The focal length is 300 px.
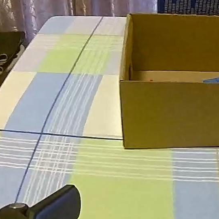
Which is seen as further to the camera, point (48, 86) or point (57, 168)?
point (48, 86)

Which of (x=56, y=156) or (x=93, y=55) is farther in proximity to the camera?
(x=93, y=55)

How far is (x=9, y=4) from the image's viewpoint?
1.722 metres

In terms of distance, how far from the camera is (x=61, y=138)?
0.495 metres

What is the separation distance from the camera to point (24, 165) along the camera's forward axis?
45.6 centimetres

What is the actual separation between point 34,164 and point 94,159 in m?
0.095

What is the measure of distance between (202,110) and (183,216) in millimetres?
147

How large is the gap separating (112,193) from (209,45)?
0.345m

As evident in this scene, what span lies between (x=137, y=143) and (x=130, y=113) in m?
0.062

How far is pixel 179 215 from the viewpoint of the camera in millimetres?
371

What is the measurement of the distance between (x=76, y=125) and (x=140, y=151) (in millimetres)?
123

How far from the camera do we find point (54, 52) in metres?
0.699

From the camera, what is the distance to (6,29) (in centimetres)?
184.8

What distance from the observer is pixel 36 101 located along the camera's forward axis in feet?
1.875

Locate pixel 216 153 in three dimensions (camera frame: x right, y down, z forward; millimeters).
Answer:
(163, 68, 444)

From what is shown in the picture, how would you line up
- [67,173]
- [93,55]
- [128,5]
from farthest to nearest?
[128,5] → [93,55] → [67,173]

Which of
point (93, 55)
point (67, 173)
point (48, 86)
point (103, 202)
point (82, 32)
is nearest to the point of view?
point (103, 202)

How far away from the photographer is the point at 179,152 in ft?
1.488

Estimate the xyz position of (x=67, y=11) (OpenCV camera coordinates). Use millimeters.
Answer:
(-259, -559, 1690)

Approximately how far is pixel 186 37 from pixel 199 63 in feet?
0.221

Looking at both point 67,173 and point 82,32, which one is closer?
point 67,173

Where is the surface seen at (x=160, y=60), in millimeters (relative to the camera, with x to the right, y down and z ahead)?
(101, -99, 599)

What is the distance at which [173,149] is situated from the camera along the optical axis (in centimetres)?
45.8
